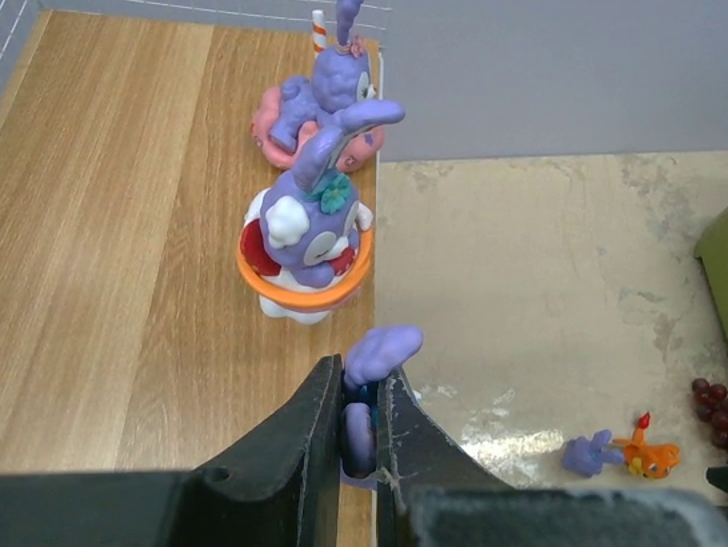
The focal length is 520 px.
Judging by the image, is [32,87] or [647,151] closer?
[32,87]

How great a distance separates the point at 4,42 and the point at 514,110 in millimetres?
613

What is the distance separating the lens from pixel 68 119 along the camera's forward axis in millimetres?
264

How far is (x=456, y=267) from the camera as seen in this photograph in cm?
72.0

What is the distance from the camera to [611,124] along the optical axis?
0.778 meters

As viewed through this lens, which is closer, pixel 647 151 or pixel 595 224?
pixel 595 224

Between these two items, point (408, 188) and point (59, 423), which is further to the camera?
point (408, 188)

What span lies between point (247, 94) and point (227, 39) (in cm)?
4.4

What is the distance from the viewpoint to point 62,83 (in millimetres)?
275

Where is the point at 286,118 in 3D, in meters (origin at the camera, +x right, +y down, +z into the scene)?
(-0.035, -0.071, 0.239)

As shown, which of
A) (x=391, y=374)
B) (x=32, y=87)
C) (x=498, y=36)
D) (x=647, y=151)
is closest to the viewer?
(x=391, y=374)

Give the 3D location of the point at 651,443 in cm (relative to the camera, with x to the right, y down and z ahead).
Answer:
(36.1, 21.4, 62.8)

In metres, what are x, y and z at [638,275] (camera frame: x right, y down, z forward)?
(0.402, 0.003, 0.739)

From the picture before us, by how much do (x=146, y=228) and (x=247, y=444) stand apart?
0.586 ft

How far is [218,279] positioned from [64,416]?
0.077 m

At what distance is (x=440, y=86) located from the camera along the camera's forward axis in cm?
67.3

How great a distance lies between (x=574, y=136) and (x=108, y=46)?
0.693 meters

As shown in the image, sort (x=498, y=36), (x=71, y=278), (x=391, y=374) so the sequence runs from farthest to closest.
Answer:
(x=498, y=36) > (x=71, y=278) > (x=391, y=374)

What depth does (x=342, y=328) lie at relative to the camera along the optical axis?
8.76 inches

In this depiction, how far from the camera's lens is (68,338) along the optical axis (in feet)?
0.698

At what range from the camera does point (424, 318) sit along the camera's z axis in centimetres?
68.2

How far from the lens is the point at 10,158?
25.1 cm

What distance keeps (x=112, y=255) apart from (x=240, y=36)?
0.150 meters
